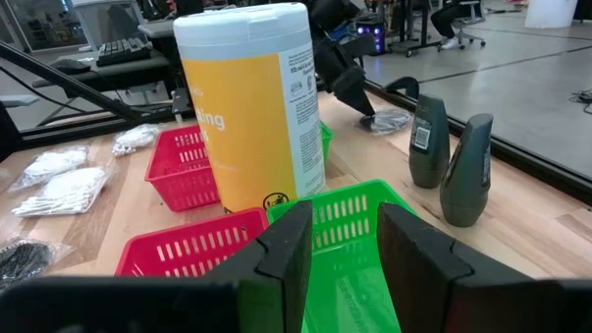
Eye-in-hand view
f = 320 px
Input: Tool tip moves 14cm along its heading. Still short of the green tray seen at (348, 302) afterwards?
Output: No
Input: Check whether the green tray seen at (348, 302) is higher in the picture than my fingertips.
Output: No
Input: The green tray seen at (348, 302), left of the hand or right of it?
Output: Right
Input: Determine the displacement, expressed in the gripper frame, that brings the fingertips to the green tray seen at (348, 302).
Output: Right by 1.5cm, down by 14.0cm, forward by 9.9cm
